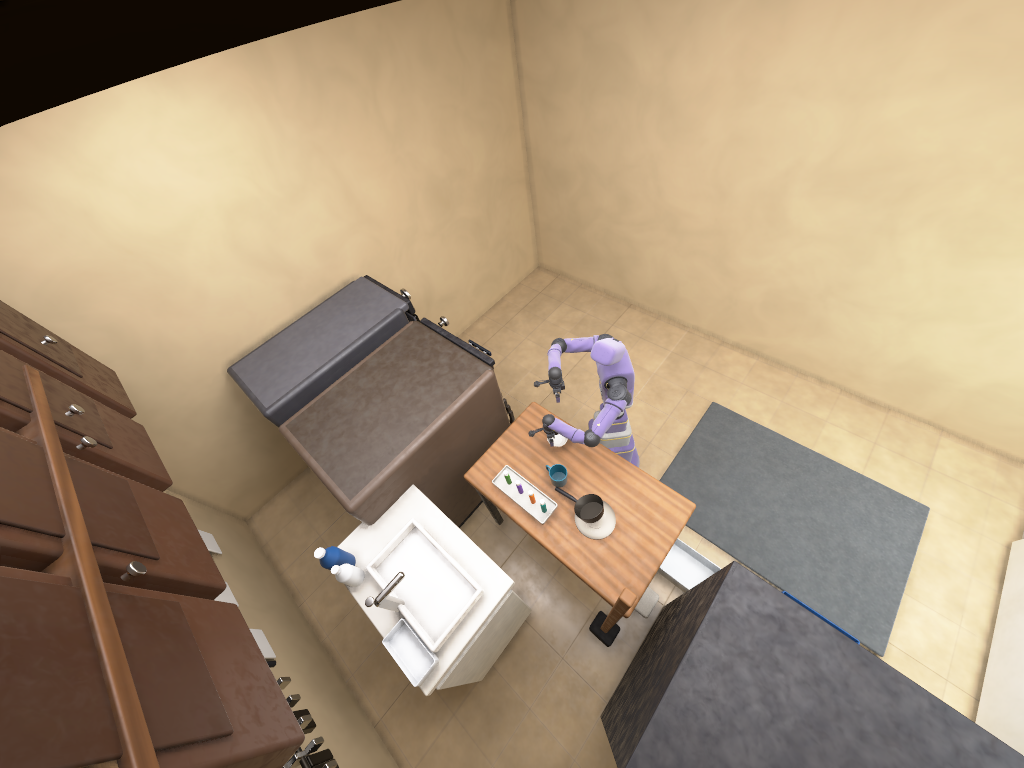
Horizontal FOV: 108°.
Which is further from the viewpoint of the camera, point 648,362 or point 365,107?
point 648,362

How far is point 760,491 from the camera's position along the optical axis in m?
2.52

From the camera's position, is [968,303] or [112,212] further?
[968,303]

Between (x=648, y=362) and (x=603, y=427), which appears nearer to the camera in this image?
(x=603, y=427)

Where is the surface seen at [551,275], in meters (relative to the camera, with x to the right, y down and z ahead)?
(0.441, -1.210, 4.194)

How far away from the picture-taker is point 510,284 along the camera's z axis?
4096mm

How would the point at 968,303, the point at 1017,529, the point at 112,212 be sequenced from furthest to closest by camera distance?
the point at 1017,529 → the point at 968,303 → the point at 112,212

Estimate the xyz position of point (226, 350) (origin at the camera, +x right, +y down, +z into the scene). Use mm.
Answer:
(-1738, -204, 2289)

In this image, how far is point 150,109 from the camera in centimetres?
161.8

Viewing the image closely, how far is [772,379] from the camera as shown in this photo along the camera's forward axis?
3027mm

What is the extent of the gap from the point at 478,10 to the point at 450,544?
327.0 cm

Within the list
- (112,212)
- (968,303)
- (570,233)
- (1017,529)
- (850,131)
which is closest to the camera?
(112,212)

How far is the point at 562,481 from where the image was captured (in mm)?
1832

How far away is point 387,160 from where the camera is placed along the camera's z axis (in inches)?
97.46

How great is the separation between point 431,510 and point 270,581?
154.7 centimetres

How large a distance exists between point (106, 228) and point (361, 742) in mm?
2749

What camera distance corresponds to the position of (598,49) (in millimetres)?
2429

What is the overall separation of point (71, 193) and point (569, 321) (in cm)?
324.6

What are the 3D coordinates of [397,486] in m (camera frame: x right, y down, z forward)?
(-0.571, 0.511, 1.875)

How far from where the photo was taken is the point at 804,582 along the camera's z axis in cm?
219.3

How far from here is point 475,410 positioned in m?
2.09

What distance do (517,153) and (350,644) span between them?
392.0 cm

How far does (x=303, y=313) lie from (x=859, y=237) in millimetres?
3466
